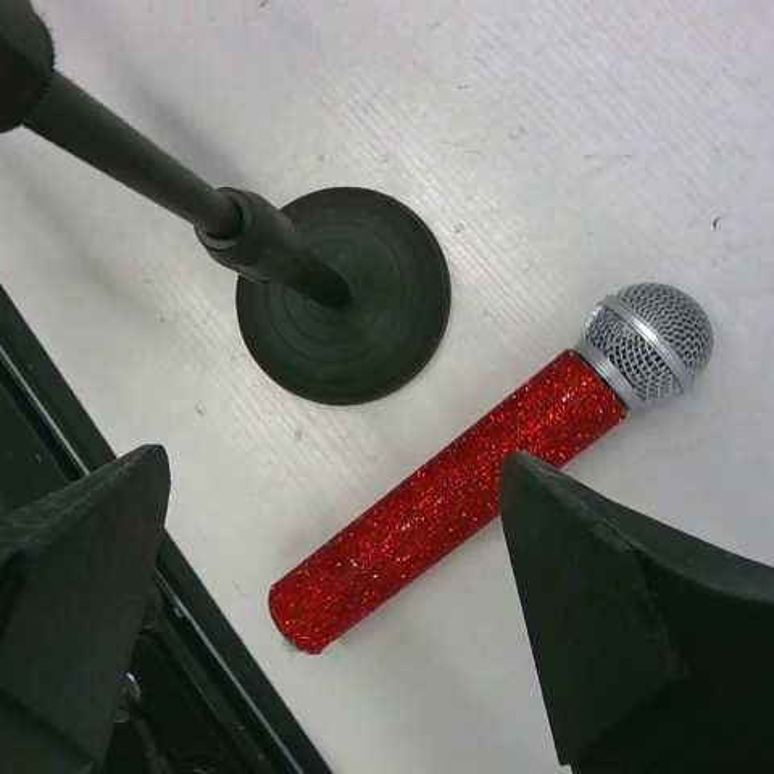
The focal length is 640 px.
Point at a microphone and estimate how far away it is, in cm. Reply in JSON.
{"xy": [644, 347], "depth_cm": 24.7}
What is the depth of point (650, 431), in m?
0.29
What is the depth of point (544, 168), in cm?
30.4
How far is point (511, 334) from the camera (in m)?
0.31
